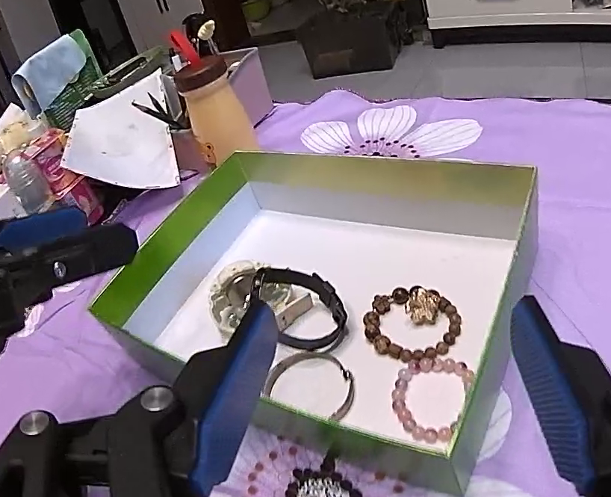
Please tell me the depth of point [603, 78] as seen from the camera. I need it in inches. 48.8 inches from the camera.
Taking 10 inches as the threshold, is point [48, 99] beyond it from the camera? Yes
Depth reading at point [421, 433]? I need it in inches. Approximately 9.8 inches.
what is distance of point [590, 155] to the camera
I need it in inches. The camera is 14.6 inches from point [590, 155].
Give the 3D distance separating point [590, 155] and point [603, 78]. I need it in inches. I get 48.5 inches.
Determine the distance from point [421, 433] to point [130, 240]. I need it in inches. approx 7.4 inches
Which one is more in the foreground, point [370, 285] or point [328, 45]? Going with point [370, 285].
